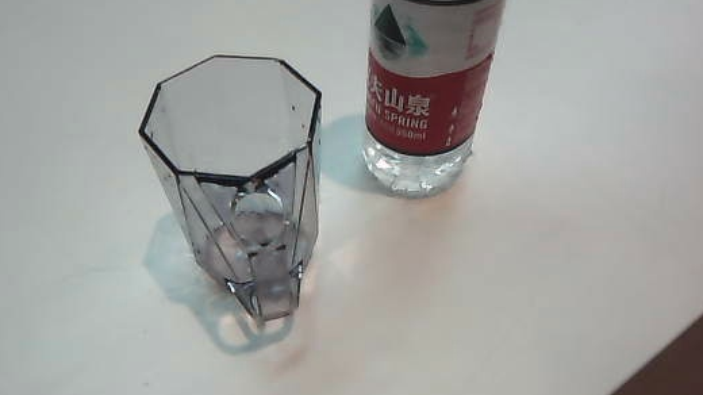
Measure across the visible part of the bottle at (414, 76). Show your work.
Actual span ~ 5.9 cm
Opposite edges: (368, 75), (487, 80)
Span in the image = sqrt((487 - 368)**2 + (80 - 75)**2) = 119 px
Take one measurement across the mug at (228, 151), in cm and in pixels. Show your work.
Actual span ~ 11.5 cm
Opposite edges: (226, 289), (231, 55)
Span in the image = sqrt((231 - 226)**2 + (289 - 55)**2) = 234 px
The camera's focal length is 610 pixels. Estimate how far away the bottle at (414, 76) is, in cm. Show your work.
Depth = focal length * actual span / span in the image = 610 * 5.9 / 119 = 30.2 cm
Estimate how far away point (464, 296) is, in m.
0.326
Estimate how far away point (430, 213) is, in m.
0.358
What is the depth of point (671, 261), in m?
0.329
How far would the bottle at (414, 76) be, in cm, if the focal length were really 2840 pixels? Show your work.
Depth = focal length * actual span / span in the image = 2840 * 5.9 / 119 = 140.8 cm
